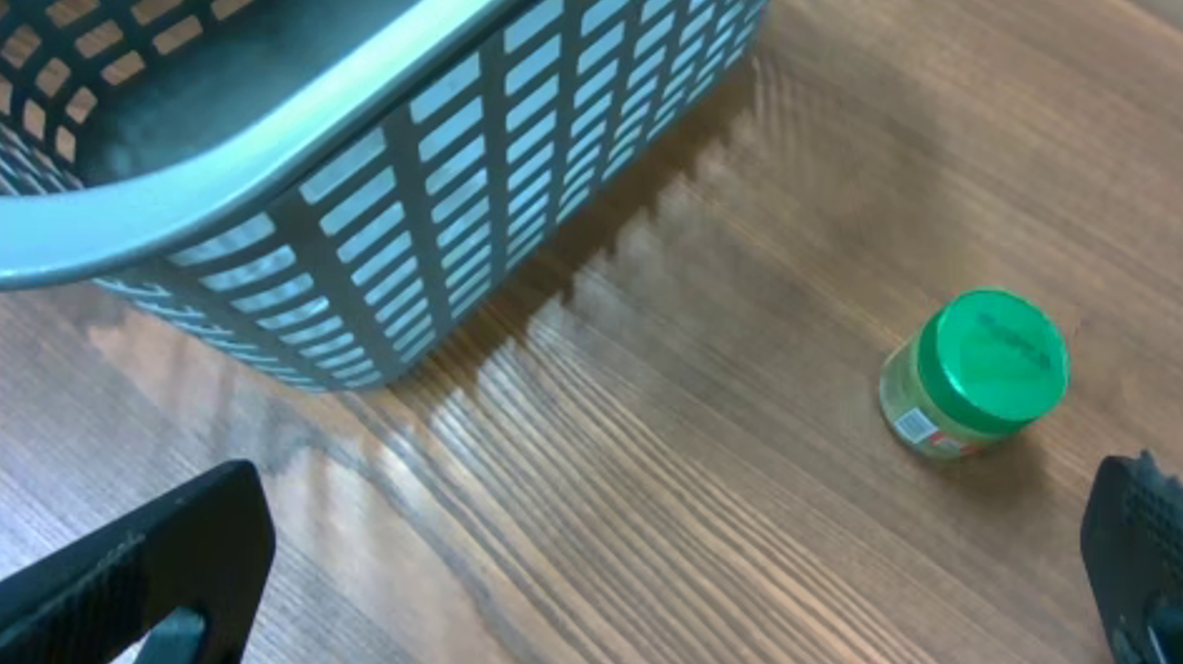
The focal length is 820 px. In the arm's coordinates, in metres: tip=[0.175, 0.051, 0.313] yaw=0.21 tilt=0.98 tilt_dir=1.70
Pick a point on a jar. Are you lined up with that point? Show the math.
Jar: at (976, 374)
Spot straight below the gripper: (586, 631)
Error right in the image ≈ 0.170 m
Error up in the image ≈ 0.106 m
Image right, in the arm's axes = (cos(yaw), sin(yaw)) = (cos(0.21), sin(0.21)) = (0.978, 0.208)
Image up, in the arm's axes = (-sin(yaw), cos(yaw)) = (-0.208, 0.978)
Move = error right × image right + error up × image up = 0.170 × (0.978, 0.208) + 0.106 × (-0.208, 0.978) = (0.144, 0.139) m
Goal = tip + move = (0.175, 0.051) + (0.144, 0.139) = (0.319, 0.190) m
Length of the move = √(0.144² + 0.139²) = 0.200 m
Lined up (within 0.02 m)? 0.200 ≥ 0.02, so no
